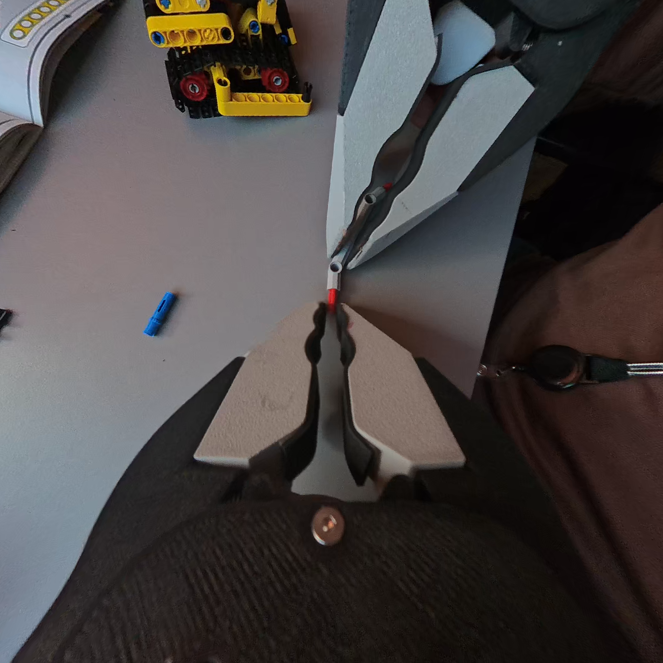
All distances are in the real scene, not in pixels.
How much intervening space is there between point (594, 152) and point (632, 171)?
1.73 inches

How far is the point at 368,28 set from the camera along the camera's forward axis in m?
0.10

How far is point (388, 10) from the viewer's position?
9.8 cm

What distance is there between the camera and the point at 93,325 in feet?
0.46

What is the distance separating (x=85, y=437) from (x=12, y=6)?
23.5cm

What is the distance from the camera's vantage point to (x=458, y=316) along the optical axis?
6.46 inches

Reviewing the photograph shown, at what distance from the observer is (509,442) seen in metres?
0.07

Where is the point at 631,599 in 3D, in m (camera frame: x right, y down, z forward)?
(0.155, 0.138, 0.144)

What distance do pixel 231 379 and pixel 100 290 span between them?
11.2 cm

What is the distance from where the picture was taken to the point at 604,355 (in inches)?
6.96

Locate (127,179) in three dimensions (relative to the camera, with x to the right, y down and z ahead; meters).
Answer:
(-0.115, -0.086, 0.157)

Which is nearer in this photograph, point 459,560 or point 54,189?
point 459,560

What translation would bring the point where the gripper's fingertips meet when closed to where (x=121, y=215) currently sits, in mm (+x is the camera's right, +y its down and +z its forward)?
(-115, -49, 0)

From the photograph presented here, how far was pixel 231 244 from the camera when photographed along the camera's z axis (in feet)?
0.52

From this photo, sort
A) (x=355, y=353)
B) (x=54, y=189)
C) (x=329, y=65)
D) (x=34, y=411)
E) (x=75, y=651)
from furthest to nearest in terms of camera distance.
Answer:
(x=329, y=65)
(x=54, y=189)
(x=34, y=411)
(x=355, y=353)
(x=75, y=651)

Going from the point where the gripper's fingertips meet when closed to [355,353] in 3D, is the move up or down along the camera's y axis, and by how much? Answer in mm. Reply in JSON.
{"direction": "down", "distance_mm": 23}

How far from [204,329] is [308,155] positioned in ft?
0.40

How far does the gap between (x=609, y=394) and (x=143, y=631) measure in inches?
9.20

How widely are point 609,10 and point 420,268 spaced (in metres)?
0.11

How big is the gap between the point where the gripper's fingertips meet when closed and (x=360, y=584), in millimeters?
122

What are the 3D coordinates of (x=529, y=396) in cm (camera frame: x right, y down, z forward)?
(14.2, 4.7, 19.9)

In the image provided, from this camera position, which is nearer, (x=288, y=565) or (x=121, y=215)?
(x=288, y=565)

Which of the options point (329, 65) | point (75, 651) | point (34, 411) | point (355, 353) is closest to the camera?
point (75, 651)

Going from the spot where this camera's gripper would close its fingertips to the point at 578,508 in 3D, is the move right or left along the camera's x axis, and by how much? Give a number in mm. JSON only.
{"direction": "right", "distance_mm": 148}

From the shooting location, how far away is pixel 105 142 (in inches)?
6.28

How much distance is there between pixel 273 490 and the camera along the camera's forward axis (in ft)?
0.19

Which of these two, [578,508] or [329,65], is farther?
[329,65]
